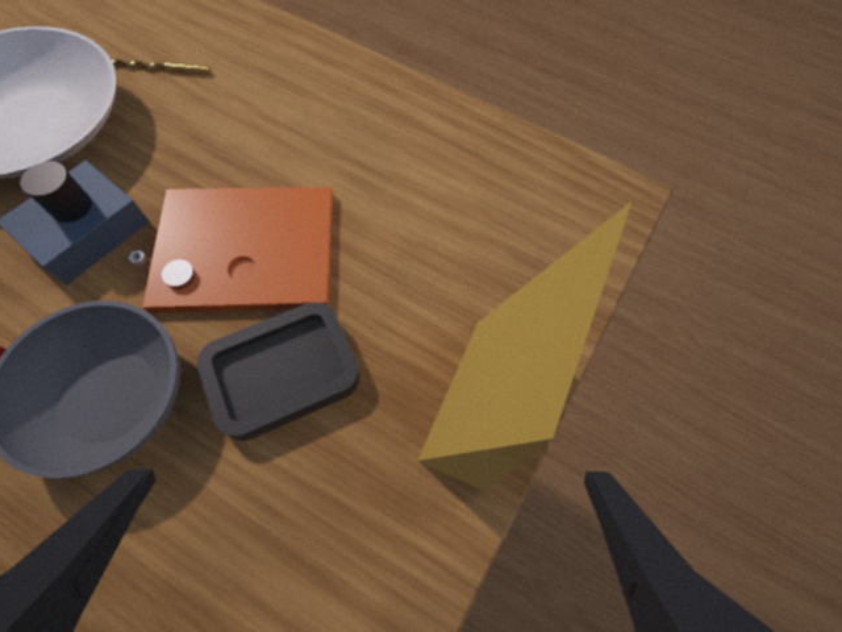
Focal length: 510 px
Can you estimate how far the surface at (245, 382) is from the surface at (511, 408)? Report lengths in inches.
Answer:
7.6
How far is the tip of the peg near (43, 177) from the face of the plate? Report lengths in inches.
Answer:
1.2
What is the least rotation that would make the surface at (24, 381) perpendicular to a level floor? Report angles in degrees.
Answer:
38
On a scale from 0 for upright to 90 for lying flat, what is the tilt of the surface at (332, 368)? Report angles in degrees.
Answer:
90
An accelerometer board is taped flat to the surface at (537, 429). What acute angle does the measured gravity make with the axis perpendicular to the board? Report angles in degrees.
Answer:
75
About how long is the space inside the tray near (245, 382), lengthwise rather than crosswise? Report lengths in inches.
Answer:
3.0
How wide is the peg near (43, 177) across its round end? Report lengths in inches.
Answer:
1.1
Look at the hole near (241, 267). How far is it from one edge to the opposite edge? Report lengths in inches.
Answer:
0.8
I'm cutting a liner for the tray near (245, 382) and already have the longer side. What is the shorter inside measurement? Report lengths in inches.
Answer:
2.0
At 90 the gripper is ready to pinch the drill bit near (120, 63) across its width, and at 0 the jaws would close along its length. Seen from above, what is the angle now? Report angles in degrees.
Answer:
5
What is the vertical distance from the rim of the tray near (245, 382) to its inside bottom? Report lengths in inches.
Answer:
0.3
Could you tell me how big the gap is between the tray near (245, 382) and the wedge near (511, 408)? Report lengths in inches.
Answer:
2.2
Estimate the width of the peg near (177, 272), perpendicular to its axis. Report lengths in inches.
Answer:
0.8
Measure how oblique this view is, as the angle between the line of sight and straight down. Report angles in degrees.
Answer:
25
